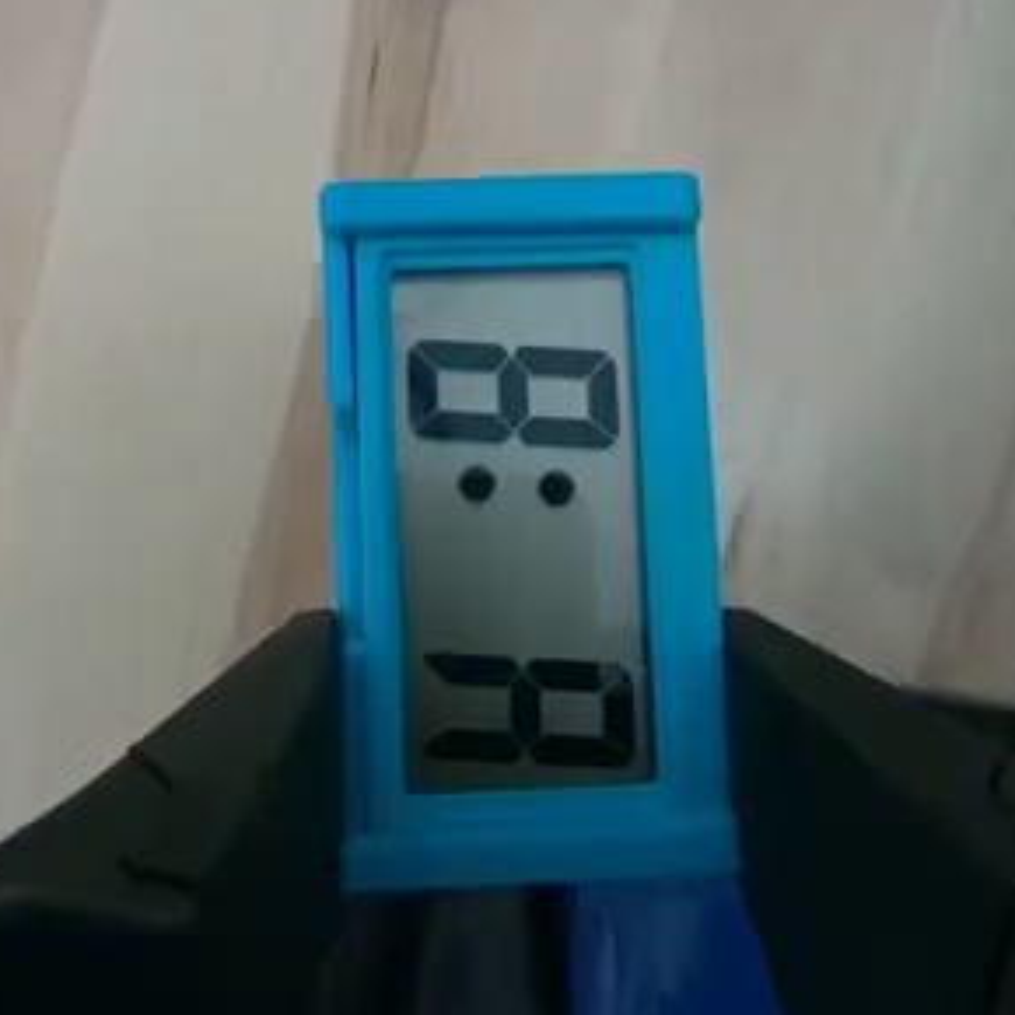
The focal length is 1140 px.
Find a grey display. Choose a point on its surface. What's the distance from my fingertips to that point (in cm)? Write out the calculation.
Where the fingertips would meet: at (538, 653), depth ≈ 11.0 cm
Grey display: at (512, 341), depth ≈ 9.6 cm
Ahead = object depth - fingertip depth = 9.6 - 11.0 = -1.4 cm
Right of the fingertips ≈ -0.3 cm
Down from the fingertips ≈ -2.9 cm
Distance = √(ahead² + right² + down²) = √((-1.4)² + (-0.3)² + (-2.9)²) = 3.2 cm
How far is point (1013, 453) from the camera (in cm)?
18.2
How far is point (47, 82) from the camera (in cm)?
17.9
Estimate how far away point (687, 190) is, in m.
0.096
